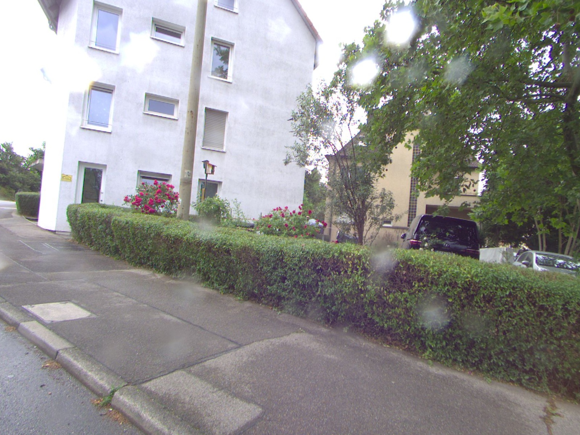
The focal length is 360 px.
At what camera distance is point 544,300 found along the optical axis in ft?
10.2

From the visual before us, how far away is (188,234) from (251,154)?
863cm

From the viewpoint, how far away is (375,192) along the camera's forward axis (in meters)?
6.66

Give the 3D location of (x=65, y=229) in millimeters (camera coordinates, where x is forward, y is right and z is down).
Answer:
(12694, -7593, 402)

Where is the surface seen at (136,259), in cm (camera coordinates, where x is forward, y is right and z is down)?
(812, -337, 90)

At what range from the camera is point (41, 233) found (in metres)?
12.6

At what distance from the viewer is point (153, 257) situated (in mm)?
7529

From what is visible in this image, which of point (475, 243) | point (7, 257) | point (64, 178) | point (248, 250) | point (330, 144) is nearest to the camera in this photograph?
point (248, 250)

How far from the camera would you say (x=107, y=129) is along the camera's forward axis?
529 inches

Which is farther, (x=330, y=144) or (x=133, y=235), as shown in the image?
(x=133, y=235)

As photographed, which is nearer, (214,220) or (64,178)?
(214,220)

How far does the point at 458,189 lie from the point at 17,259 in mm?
9128

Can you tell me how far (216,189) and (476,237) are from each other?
32.1 ft

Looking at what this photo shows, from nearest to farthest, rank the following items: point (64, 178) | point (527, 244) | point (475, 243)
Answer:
point (475, 243) < point (64, 178) < point (527, 244)

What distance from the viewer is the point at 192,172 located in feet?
27.1

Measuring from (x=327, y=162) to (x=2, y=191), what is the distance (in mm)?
75036

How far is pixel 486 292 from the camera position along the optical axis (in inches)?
132

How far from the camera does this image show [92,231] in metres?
9.68

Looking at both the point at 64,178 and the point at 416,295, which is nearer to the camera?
the point at 416,295

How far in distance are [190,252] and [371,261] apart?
3.53 meters

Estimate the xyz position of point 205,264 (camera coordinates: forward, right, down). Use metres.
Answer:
(6.34, -1.46, 0.80)

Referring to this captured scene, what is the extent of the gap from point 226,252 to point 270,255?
110 centimetres

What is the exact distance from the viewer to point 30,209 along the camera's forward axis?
19.6 meters
